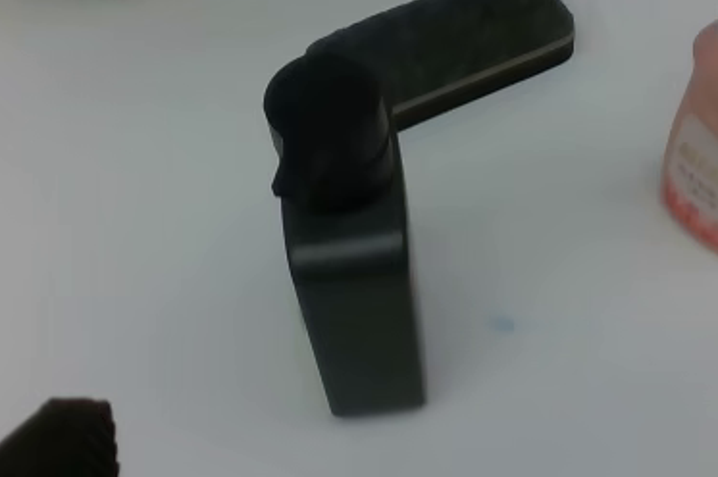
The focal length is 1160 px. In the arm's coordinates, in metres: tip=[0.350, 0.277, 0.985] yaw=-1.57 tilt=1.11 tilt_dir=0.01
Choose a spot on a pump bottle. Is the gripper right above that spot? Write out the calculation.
Pump bottle: pixel (349, 256)
Going straight down, the gripper lands: below the image
Gap right in the image ≈ -0.018 m
Gap up in the image ≈ 0.102 m
Image right, in the arm's axes = (cos(yaw), sin(yaw)) = (cos(-1.57), sin(-1.57)) = (0.001, -1.000)
Image up, in the arm's axes = (-sin(yaw), cos(yaw)) = (1.000, 0.001)
Move = gap right × image right + gap up × image up = -0.018 × (0.001, -1.000) + 0.102 × (1.000, 0.001) = (0.102, 0.018) m
Goal = tip + move = (0.350, 0.277) + (0.102, 0.018) = (0.452, 0.295) m
Distance to move = √(0.102² + 0.018²) = 0.104 m
Lined up (within 0.02 m)? 0.104 ≥ 0.02, so no
